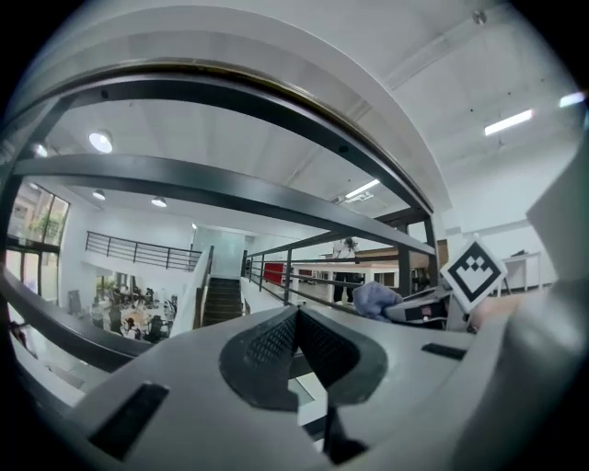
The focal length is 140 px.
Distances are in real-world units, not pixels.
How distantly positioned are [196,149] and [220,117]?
150.1cm

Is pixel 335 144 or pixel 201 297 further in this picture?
pixel 201 297

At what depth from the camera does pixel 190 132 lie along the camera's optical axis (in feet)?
8.495

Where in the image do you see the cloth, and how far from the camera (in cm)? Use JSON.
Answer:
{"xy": [375, 298], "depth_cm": 22.8}

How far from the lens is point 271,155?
3.676 meters

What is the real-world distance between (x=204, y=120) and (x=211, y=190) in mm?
4108

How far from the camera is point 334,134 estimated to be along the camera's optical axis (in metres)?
0.245

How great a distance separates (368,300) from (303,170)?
4350 mm

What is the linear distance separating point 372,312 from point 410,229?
4.927 m

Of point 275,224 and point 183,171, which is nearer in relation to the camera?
point 183,171

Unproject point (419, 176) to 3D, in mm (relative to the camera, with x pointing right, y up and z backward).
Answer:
(3695, 1914, -3271)

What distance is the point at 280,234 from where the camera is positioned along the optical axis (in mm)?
6949

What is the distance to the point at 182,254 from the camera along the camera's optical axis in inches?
194.41

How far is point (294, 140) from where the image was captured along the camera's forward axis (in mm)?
3091

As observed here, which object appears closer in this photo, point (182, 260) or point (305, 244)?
point (305, 244)

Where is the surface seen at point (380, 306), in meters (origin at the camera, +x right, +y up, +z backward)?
(0.150, -0.125, -0.220)

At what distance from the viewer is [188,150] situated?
3.143 meters

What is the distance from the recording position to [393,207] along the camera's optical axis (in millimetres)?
4296
